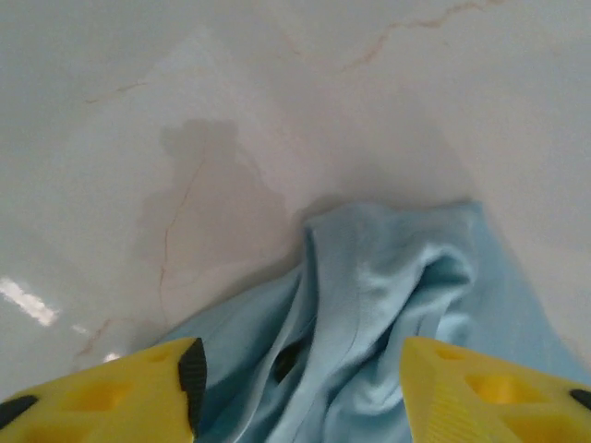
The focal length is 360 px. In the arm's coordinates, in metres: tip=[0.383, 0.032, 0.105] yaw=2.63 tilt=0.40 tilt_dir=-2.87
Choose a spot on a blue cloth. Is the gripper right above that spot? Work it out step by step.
Blue cloth: pixel (384, 276)
Spot straight below the gripper: (249, 265)
Error right in the image ≈ 0.051 m
Error up in the image ≈ 0.000 m
Image right, in the arm's axes = (cos(yaw), sin(yaw)) = (cos(2.63), sin(2.63)) = (-0.872, 0.490)
Image up, in the arm's axes = (-sin(yaw), cos(yaw)) = (-0.490, -0.872)
Move = error right * image right + error up * image up = 0.051 * (-0.872, 0.490) + 0.000 * (-0.490, -0.872) = (-0.044, 0.025) m
Target = tip + move = (0.383, 0.032) + (-0.044, 0.025) = (0.339, 0.057) m
Distance to move = sqrt((-0.044)^2 + 0.025^2) = 0.051 m
Lined up (within 0.02 m)? 0.051 >= 0.02, so no
